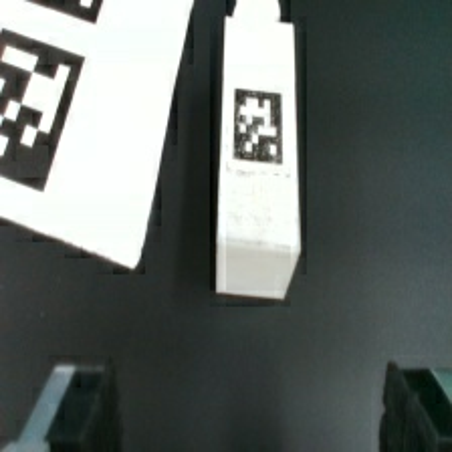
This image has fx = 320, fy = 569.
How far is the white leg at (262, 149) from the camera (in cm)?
12.9
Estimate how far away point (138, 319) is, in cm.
13.7
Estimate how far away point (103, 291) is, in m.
0.139
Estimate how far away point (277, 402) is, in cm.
13.1
